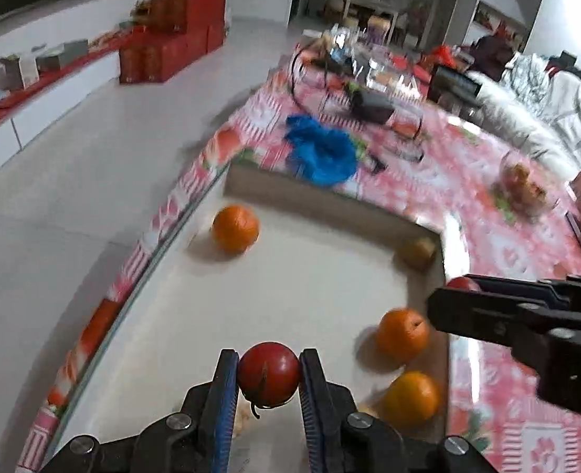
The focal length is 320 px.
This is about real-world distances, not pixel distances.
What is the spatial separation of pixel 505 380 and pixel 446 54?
2.63 m

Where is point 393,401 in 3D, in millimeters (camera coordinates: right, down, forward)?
(65, 98, 170)

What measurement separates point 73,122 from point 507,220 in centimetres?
181.9

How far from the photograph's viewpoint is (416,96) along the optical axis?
85.0 cm

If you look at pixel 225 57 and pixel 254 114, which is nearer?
pixel 254 114

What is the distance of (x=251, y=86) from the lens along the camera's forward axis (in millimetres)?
1906

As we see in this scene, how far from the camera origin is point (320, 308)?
23.1 centimetres

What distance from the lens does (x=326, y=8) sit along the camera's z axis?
4.54 meters

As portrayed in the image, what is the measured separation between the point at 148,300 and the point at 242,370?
0.12 meters

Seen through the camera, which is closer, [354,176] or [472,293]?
[472,293]

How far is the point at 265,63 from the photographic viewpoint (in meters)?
2.33

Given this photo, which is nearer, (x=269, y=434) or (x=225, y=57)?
(x=269, y=434)

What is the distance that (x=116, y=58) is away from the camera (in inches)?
63.67

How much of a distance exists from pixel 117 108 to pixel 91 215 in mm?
868

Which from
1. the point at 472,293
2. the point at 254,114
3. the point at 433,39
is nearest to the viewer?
the point at 472,293

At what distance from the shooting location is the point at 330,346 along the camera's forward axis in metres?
0.21

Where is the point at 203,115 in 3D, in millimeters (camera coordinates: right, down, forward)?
(-431, -631, 1541)

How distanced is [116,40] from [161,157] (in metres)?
1.26

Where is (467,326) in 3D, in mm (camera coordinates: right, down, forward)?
(74, 34, 115)

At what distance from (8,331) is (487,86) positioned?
2930 mm

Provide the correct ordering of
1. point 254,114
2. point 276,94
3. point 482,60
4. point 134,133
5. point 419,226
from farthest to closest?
point 482,60
point 134,133
point 276,94
point 254,114
point 419,226

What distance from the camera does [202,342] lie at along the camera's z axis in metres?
0.19

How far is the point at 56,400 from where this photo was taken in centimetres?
12.2
